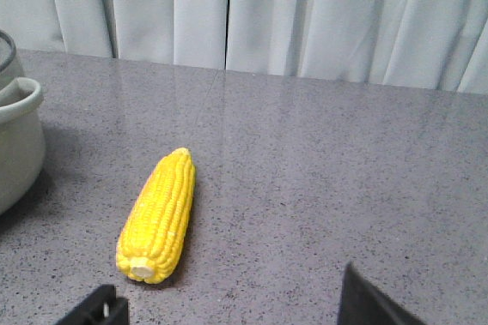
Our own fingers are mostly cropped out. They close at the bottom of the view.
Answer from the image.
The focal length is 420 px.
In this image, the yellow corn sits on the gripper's left.
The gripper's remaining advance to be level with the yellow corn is nineteen centimetres.
